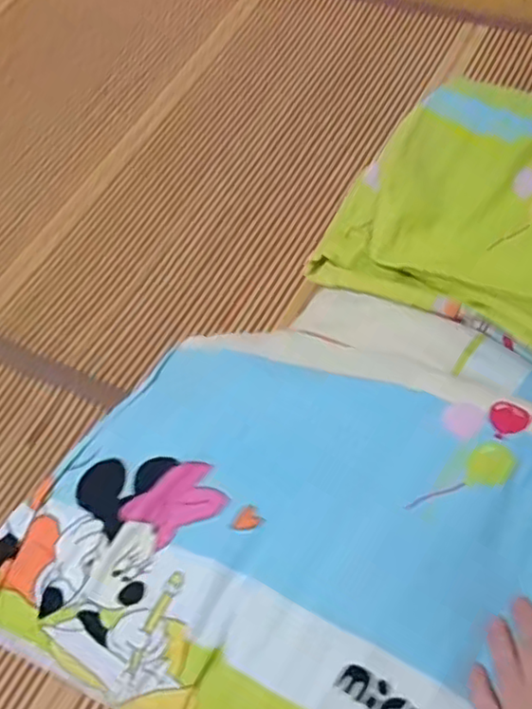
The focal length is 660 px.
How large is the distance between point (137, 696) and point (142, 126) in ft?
2.683

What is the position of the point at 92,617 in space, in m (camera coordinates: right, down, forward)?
(-0.114, 0.185, 0.482)

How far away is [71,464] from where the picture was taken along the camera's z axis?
0.562 meters

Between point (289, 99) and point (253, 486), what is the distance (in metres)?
0.721

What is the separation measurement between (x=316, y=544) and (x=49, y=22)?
94.9 cm

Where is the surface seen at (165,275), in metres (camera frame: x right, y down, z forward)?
(-0.131, -0.111, 1.013)

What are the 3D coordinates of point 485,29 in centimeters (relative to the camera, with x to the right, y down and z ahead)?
(30.0, -42.9, 85.7)

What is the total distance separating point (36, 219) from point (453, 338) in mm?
642

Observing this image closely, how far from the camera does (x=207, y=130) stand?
1043 millimetres

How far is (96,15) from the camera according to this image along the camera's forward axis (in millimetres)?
1069

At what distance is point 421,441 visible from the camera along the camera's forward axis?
474 millimetres

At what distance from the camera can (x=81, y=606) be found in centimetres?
48.8

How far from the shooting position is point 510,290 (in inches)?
22.55

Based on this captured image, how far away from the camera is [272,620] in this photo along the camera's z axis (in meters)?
0.429

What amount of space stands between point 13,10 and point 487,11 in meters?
0.707

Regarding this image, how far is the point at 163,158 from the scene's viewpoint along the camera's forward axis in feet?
3.428

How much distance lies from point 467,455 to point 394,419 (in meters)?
0.062

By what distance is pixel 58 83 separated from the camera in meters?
1.053
